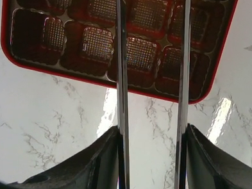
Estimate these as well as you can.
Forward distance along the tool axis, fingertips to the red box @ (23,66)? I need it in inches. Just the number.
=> 3.0
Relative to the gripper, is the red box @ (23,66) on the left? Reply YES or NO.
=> YES.
